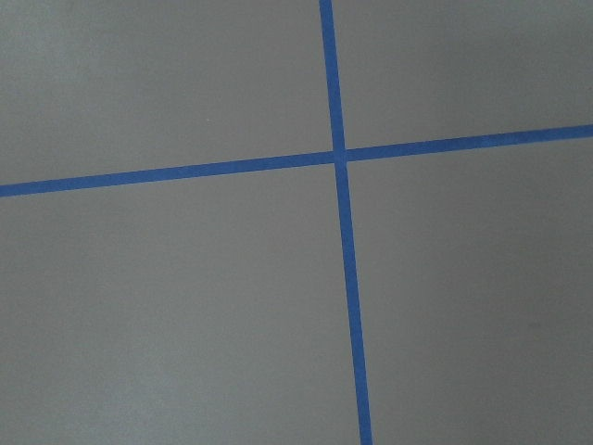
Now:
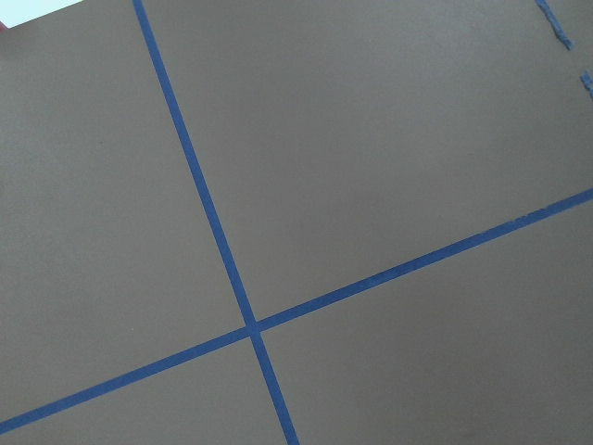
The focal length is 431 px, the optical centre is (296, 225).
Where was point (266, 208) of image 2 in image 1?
[392, 21]
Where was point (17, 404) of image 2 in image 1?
[69, 166]
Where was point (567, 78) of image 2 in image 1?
out of view
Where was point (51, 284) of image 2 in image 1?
[125, 44]
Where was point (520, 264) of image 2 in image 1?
out of view
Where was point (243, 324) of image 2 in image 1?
[330, 149]
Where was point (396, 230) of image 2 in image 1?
[535, 90]
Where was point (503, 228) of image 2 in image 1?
out of view
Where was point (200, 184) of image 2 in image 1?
out of view
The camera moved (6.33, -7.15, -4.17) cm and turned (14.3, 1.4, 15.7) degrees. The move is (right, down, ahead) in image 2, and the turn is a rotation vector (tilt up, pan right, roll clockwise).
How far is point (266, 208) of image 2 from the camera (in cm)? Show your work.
In image 1: (392, 21)
Lens distortion: small
With the camera's turn undone = (392, 21) rotated by (-14.3, -1.4, -15.7) degrees = (334, 125)
Parallax in y = 125 - 208 = -83 px
Pixels from centre = 125 - 225 = -100 px
Depth = (focal length × move down - pixels from centre × move ahead) / parallax = (431 × (-7.15) - (-100) × (-4.17)) / (-83) = (-3081.65 - 417) / (-83) = -3498.65 / (-83) = 42.2 cm
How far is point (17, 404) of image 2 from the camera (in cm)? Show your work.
In image 1: (69, 166)
Lens distortion: small
With the camera's turn undone = (69, 166) rotated by (-14.3, -1.4, -15.7) degrees = (59, 340)
Parallax in y = 340 - 404 = -64 px
Pixels from centre = 340 - 225 = 115 px
Depth = (focal length × move down - pixels from centre × move ahead) / parallax = (431 × (-7.15) - 115 × (-4.17)) / (-64) = (-3081.65 - (-479.55)) / (-64) = -2602.1 / (-64) = 40.7 cm
